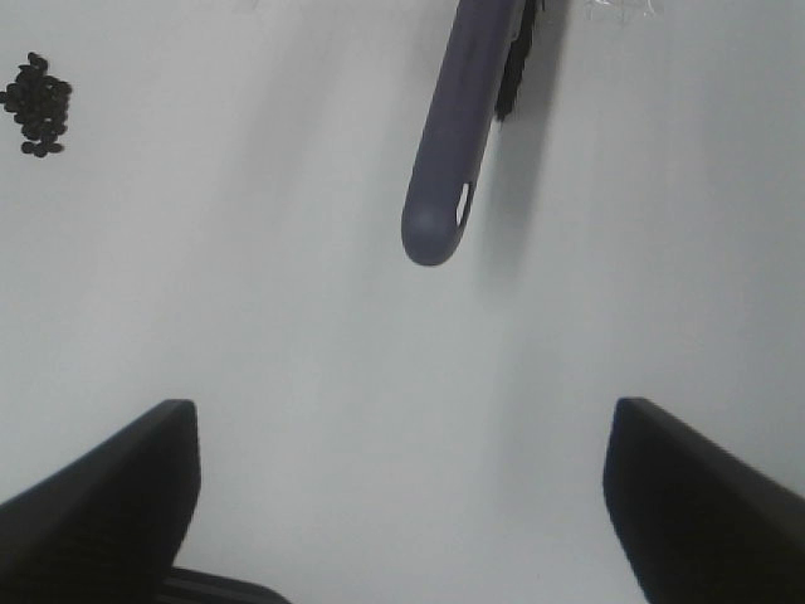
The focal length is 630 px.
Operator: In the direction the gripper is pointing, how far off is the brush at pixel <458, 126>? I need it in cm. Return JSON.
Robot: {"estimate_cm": 17.8}
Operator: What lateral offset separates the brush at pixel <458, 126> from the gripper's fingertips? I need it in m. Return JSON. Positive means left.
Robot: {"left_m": -0.028}
